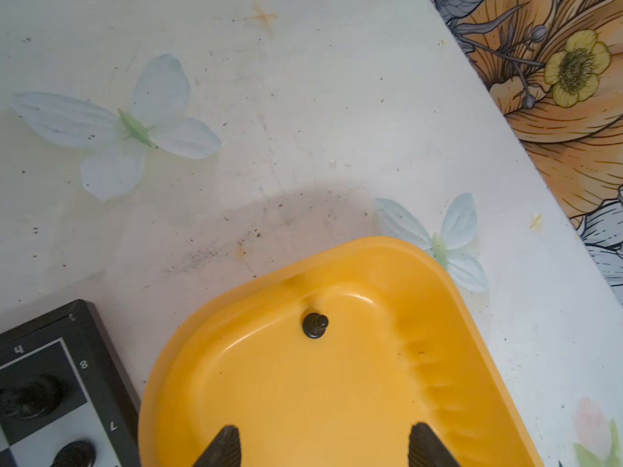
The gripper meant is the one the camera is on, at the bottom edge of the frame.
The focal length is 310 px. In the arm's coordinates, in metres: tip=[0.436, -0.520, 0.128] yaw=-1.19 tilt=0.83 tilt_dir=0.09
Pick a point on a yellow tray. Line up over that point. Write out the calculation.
Yellow tray: at (324, 401)
Spot straight below the gripper: (272, 414)
Offset right in the image ≈ 0.032 m
Offset up in the image ≈ 0.005 m
Image right, in the arm's axes = (cos(yaw), sin(yaw)) = (cos(-1.19), sin(-1.19)) = (0.372, -0.928)
Image up, in the arm's axes = (-sin(yaw), cos(yaw)) = (0.928, 0.372)
Move = offset right · image right + offset up · image up = 0.032 · (0.372, -0.928) + 0.005 · (0.928, 0.372) = (0.017, -0.028) m
Target = tip + move = (0.436, -0.520) + (0.017, -0.028) = (0.453, -0.548) m
Distance to move = √(0.017² + (-0.028)²) = 0.033 m
Lined up before the move (within 0.02 m)? 0.033 ≥ 0.02, so no
